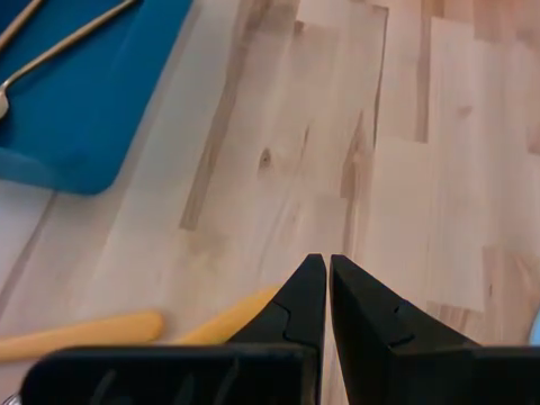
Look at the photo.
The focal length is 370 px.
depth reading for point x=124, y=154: 277 mm
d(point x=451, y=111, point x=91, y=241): 302 mm
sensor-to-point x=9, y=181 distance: 267 mm
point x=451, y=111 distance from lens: 307 mm
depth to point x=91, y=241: 253 mm
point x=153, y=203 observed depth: 266 mm
